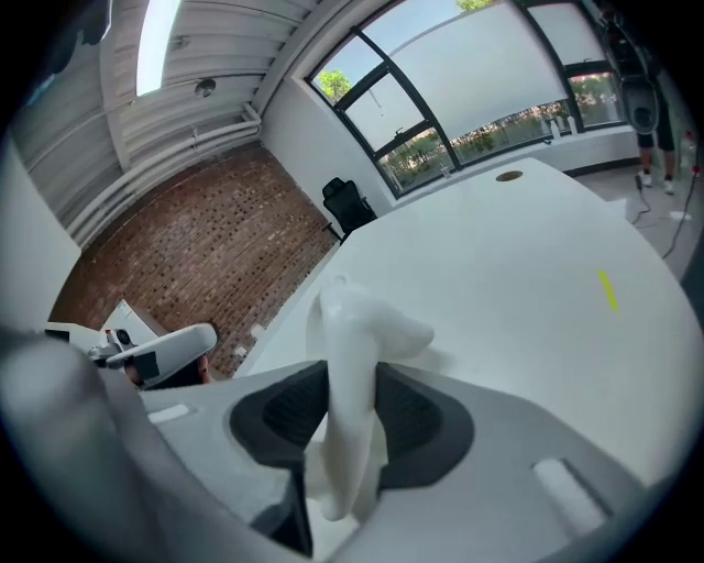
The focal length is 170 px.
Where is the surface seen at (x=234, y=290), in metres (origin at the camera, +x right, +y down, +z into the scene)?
(-1.346, 0.087, 1.620)

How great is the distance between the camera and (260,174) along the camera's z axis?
6.285ft

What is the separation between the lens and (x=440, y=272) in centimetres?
18.8

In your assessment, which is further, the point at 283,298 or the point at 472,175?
the point at 283,298

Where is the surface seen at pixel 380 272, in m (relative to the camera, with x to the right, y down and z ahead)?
(0.043, -0.019, 0.282)

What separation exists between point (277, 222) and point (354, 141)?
146.8 cm

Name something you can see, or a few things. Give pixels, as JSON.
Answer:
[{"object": "soap dish", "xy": [354, 331]}]

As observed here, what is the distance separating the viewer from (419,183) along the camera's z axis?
191.8cm

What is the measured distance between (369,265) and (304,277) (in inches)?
81.75

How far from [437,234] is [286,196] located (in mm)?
2555

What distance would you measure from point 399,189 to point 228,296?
2.55 m

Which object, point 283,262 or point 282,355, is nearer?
point 282,355

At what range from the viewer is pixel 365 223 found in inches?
82.97

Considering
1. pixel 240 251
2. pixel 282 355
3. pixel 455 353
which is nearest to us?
pixel 455 353

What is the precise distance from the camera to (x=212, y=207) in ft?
4.89

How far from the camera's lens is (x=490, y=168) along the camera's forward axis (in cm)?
123.4

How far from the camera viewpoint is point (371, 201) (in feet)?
7.04

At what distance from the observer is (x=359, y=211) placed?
6.706 ft
